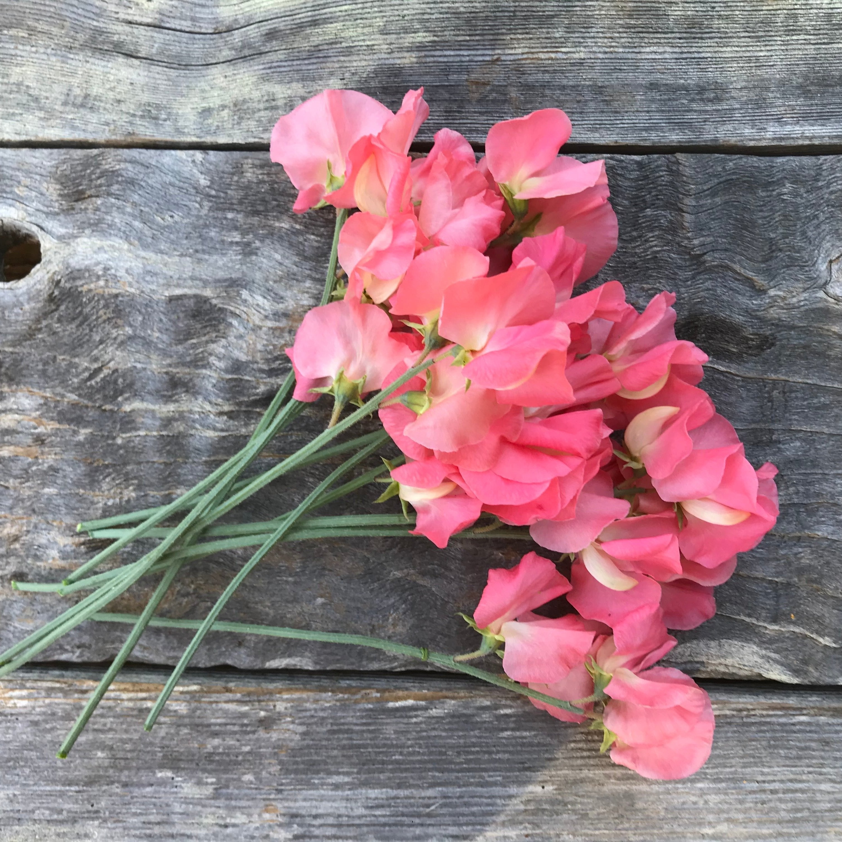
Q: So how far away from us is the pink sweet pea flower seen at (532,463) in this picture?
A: It's 28.3cm away.
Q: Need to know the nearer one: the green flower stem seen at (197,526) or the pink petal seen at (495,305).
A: The pink petal is nearer.
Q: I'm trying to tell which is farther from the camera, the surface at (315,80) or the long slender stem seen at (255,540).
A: The surface at (315,80) is farther.
